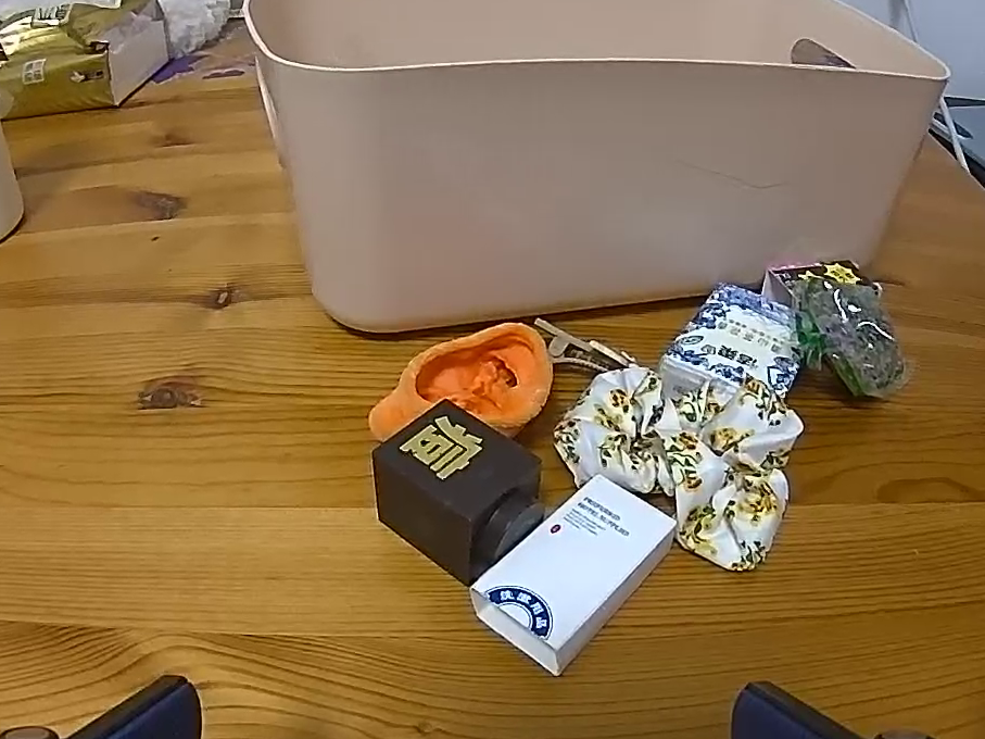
For a product photo, which of the beige bin at (507, 128) or the dark cube at (458, 491) would need the bigger light tent?

The beige bin

Would the left-right distance between the dark cube at (458, 491) and the green packet at (845, 329) start shrinking if the dark cube at (458, 491) rolled toward the right of the picture?

Yes

Would someone be mistaken to describe the white box at (550, 595) as smaller than the beige bin at (507, 128)?

No

A mislabeled point sits on the green packet at (845, 329) although it was supposed to mark the dark cube at (458, 491). Is the mistake an offset to the right or left?

Right

